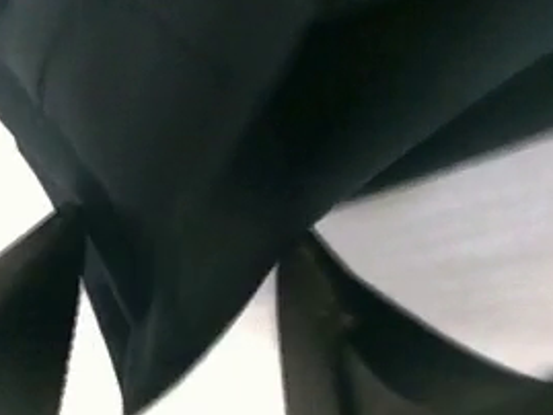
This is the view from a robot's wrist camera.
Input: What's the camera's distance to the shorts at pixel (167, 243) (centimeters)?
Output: Roughly 13 centimeters.
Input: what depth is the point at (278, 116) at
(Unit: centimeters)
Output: Somewhere near 13 centimeters.
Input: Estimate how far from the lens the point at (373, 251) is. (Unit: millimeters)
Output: It's roughly 163 millimeters from the lens.
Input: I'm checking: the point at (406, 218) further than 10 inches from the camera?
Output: no
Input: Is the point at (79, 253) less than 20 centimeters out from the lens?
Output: yes
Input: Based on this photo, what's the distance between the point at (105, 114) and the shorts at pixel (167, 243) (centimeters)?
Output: About 2 centimeters, straight-line.
